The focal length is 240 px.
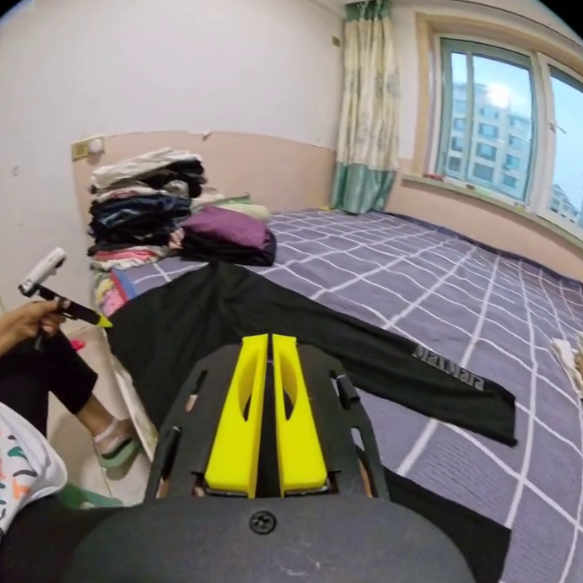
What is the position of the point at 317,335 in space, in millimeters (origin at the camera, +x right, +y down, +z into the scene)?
(49, 80, 431)

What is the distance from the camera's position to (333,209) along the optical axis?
6.236 ft

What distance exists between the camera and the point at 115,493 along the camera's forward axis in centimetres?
41.7

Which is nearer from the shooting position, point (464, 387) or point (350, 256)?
point (464, 387)

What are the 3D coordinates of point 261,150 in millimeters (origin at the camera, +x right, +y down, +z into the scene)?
(-188, -948, 1464)

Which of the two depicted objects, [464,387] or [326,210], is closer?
[464,387]

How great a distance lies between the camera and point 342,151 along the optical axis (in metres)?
1.739

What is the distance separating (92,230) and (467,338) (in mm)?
1195

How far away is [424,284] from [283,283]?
1.522 ft

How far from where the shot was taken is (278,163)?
1585 mm

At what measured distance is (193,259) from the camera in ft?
2.429

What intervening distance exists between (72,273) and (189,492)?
145.3 cm

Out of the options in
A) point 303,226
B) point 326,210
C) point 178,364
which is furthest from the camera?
point 326,210

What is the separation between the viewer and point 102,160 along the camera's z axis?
2.814 feet

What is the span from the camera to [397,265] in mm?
825

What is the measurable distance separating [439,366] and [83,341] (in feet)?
5.522

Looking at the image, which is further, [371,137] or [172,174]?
[371,137]

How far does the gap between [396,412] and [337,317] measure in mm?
228

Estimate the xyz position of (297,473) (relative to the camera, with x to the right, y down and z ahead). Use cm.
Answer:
(0.2, 4.9, 5.2)

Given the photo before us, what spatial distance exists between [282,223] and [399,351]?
106.5 cm

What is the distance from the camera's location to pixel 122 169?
2.043 feet

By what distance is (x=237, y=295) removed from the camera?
0.521 metres

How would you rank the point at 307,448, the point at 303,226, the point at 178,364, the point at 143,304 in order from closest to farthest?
the point at 307,448 < the point at 178,364 < the point at 143,304 < the point at 303,226
